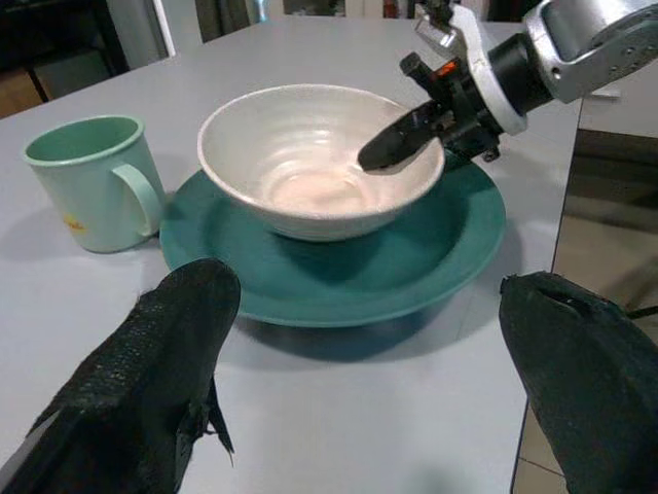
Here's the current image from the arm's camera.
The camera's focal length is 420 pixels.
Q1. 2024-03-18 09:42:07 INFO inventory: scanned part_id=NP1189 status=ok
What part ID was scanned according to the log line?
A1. NP1189

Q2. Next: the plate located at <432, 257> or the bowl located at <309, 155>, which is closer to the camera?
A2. The plate.

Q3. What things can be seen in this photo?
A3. There is a light green mug, a white bowl, a green plate, a light-coloured table, a robot gripper holding the bowl's rim, and two dark gripper fingers in the foreground.

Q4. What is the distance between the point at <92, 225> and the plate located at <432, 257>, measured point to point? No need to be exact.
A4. 0.23 m.

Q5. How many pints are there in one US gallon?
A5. There are 8 US pints in one US gallon.

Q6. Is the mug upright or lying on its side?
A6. Upright

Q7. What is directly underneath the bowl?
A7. A dark green plate is directly underneath the bowl.

